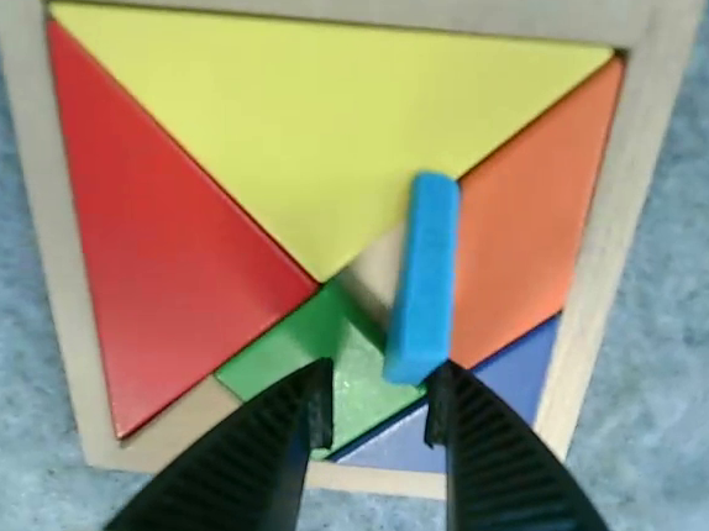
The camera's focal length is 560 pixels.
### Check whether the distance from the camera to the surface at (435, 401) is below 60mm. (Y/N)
N

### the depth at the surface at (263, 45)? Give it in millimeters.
98mm or so.

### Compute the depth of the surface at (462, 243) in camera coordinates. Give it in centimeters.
Close to 11.1cm.

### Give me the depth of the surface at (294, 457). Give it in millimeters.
99mm from the camera.

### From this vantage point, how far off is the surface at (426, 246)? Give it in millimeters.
Around 100mm.

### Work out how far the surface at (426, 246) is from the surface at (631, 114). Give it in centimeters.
My estimate is 4.3cm.

